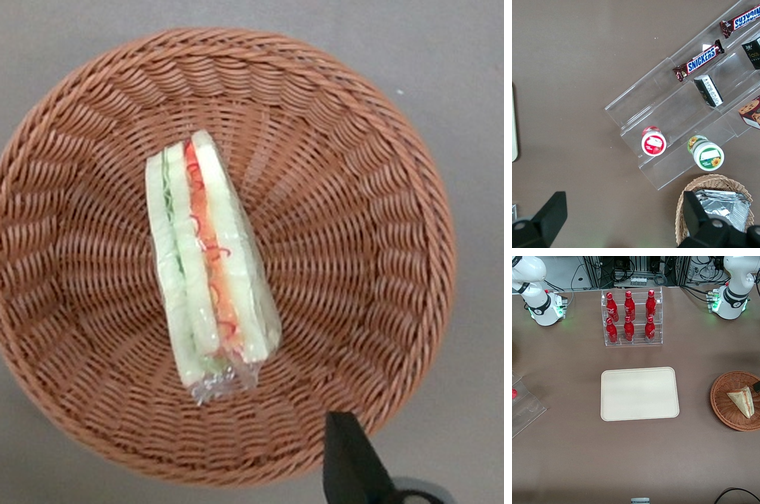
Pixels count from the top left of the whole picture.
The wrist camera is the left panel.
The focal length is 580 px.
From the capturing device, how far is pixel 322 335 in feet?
1.333

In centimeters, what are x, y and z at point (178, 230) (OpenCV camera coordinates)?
(-4.1, -1.2, 31.5)

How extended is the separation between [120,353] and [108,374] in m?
0.017

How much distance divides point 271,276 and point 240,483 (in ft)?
0.457

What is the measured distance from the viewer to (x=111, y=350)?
41.0 centimetres

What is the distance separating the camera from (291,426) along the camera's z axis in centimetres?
39.8

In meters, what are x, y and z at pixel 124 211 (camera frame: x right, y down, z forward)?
(-0.087, -0.028, 0.381)

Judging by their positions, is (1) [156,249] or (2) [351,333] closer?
(1) [156,249]

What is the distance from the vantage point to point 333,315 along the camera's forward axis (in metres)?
0.402

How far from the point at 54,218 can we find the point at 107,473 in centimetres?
20.9

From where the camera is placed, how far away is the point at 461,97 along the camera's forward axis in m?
0.381

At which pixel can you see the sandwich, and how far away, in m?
(209, 270), 0.302 m

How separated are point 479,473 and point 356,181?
0.246 meters

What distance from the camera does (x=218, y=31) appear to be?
0.314 meters

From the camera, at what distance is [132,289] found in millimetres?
395

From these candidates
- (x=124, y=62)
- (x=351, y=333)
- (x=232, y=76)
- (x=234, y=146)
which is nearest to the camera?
(x=124, y=62)

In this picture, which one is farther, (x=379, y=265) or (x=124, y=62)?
(x=379, y=265)

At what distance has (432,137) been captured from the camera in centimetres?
38.7
